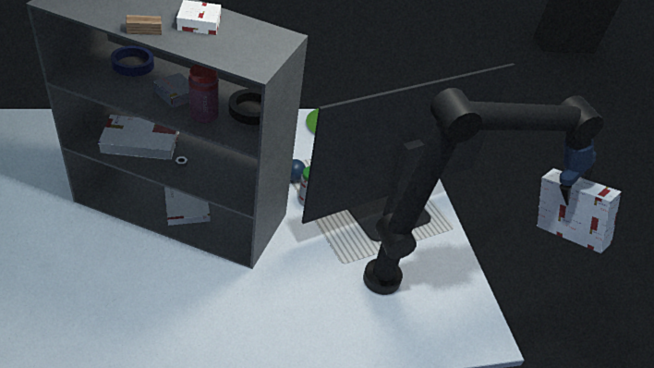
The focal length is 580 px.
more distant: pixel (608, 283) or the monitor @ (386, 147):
pixel (608, 283)
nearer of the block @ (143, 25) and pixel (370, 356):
block @ (143, 25)
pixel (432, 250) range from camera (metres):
1.63
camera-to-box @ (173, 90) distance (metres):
1.33
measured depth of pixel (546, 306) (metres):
2.34
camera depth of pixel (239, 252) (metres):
1.53
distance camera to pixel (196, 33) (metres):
1.21
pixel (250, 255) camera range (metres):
1.53
